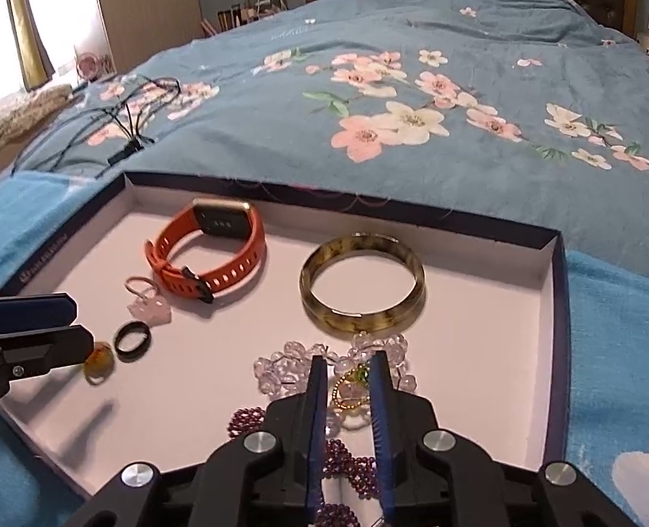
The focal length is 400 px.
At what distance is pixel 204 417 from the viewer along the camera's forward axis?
0.16 m

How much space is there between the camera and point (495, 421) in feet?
0.45

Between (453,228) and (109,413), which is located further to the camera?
(453,228)

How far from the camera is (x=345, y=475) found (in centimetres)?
13.1

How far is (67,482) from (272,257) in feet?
0.52

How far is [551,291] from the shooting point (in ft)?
0.54

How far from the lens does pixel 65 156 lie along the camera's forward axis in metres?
0.66

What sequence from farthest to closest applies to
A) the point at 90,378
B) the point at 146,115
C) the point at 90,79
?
1. the point at 90,79
2. the point at 146,115
3. the point at 90,378

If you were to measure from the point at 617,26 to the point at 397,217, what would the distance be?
6.599ft

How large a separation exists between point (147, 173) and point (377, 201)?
173 millimetres

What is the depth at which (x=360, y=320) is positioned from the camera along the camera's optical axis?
0.570ft

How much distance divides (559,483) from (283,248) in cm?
19.0

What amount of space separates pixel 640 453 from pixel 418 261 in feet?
0.47

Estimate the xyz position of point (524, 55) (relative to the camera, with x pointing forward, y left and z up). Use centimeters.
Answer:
(82.8, -50.9, 54.3)

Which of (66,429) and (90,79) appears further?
(90,79)

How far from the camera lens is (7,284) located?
19.3cm

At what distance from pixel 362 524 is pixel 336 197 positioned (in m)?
0.16

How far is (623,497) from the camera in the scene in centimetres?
10.0

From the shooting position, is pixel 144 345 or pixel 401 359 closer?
pixel 401 359

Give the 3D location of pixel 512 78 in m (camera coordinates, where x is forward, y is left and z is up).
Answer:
(0.690, -0.383, 0.387)

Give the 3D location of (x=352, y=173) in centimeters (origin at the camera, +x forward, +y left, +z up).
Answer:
(40.3, -2.8, 9.4)

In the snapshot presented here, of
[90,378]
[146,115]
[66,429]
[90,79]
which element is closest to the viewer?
[66,429]

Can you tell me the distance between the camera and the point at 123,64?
2.02 m
